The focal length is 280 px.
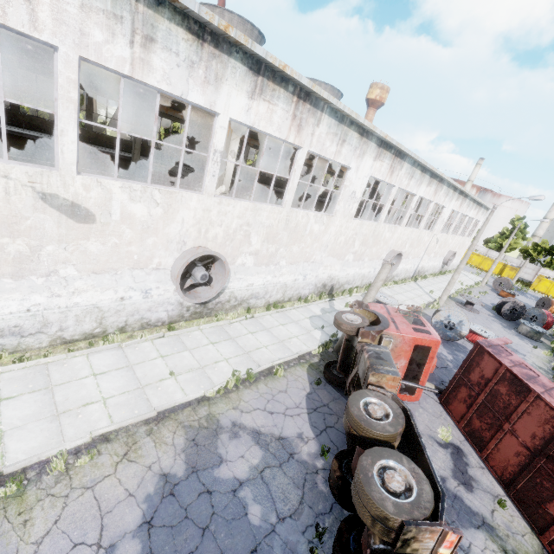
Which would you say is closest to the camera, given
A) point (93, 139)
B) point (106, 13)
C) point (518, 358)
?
point (106, 13)

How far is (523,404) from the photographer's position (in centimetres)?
862

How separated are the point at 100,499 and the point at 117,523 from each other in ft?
1.96

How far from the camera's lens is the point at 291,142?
36.8ft

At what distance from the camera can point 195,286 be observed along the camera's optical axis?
11.7m

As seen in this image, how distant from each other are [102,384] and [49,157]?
68.0 ft

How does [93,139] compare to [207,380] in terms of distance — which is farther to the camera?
[93,139]

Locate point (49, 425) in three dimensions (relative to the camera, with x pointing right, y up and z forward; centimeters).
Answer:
(-540, -353, 659)

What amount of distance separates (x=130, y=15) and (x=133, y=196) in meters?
4.23

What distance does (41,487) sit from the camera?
5547 millimetres

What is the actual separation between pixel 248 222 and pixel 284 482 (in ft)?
29.3

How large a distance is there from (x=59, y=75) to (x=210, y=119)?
23114 mm

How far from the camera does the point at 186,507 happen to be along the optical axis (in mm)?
5926

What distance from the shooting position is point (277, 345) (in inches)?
479

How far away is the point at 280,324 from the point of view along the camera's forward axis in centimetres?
1388

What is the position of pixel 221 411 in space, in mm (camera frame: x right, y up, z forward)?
(-1677, -4043, 8320)

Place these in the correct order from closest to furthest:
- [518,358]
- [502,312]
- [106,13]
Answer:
[106,13], [518,358], [502,312]

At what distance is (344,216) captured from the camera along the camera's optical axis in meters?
16.2

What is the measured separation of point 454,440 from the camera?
9992 millimetres

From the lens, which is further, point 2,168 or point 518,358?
point 518,358

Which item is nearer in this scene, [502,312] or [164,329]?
[164,329]

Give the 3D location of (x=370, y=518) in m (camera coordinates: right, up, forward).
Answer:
(1.55, -4.01, 4.61)

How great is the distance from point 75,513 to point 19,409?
3.11 metres
